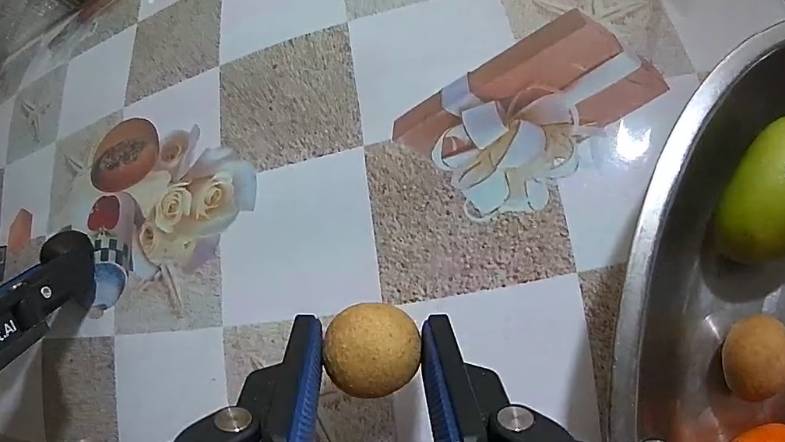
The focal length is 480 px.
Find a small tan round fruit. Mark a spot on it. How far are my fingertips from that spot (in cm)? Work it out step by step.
Where the fingertips would meet: at (369, 339), depth ≈ 12.9 cm
Small tan round fruit: at (370, 341), depth ≈ 10.9 cm
Ahead = object depth - fingertip depth = 10.9 - 12.9 = -2.0 cm
Right of the fingertips ≈ 0.0 cm
Down from the fingertips ≈ -0.5 cm
Straight-line distance = sqrt(ahead^2 + right^2 + down^2) = sqrt((-2.0)^2 + 0.0^2 + (-0.5)^2) = 2.1 cm
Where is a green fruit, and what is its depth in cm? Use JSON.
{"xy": [777, 200], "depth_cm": 9.9}
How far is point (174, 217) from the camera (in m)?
0.204
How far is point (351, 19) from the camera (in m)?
0.201
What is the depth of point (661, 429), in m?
0.108
